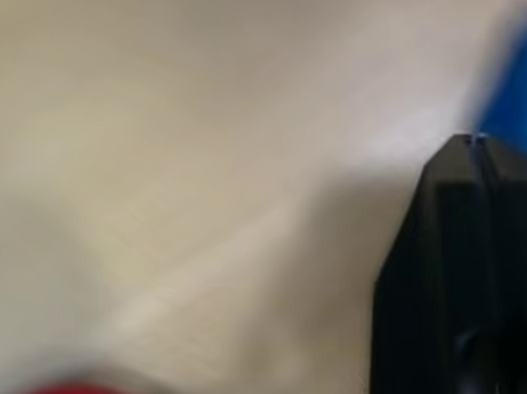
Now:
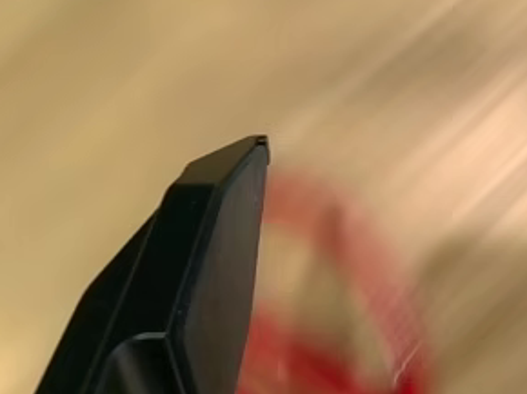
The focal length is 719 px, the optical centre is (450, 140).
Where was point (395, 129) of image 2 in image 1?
[235, 321]
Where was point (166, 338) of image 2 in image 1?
on the gripper
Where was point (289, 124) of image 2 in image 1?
[101, 297]
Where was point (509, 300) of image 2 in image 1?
out of view
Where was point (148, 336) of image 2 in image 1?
on the gripper
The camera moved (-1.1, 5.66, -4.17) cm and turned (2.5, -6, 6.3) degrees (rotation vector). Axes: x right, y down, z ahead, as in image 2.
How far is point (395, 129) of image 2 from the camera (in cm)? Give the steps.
Match in image 1: (235, 321)
Lens distortion: small
Corrected for the turn = (235, 321) rotated by (-2.5, 6, -6.3) degrees = (335, 368)
Shift in y = 368 - 129 = 239 px
Pixels from centre = 368 - 140 = 228 px
Depth = (focal length · move down - pixels from centre · move ahead) / shift = (719 · 5.66 - 228 · (-4.17)) / 239 = (4069.54 - (-950.76)) / 239 = 5020.3 / 239 = 21.0 cm
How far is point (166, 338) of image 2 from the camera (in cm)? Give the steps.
Match in image 1: it moves with the camera, so can't triangulate
Depth ≈ 7.7 cm
